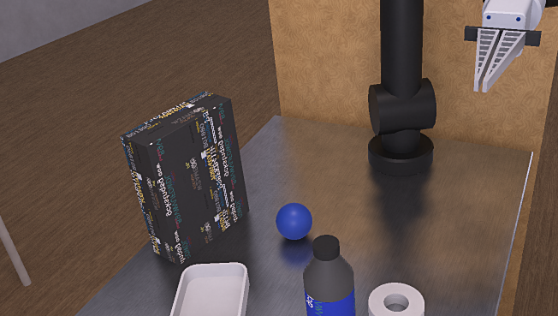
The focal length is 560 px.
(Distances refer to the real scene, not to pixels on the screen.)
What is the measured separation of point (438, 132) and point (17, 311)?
5.027 feet

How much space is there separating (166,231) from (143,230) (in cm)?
144.4

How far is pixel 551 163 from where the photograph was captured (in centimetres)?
229.4

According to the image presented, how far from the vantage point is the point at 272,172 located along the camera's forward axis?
3.403 ft

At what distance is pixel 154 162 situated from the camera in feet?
2.474

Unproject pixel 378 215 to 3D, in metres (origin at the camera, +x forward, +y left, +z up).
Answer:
(0.897, -0.160, -0.092)

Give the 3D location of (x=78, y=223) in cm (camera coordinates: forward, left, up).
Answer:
(228.7, 80.9, -26.6)

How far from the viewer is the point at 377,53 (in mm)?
1101

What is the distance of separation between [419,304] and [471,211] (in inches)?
9.36

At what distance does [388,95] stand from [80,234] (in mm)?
1665

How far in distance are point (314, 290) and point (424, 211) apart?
334 mm

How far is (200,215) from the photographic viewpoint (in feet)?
2.797

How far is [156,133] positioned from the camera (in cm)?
76.5

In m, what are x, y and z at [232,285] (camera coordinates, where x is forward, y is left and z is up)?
(0.793, 0.066, -0.180)

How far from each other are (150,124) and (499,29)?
1.549 ft

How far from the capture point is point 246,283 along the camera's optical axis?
2.521 feet

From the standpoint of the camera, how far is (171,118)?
79.8 centimetres

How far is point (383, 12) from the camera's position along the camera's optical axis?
87.5cm
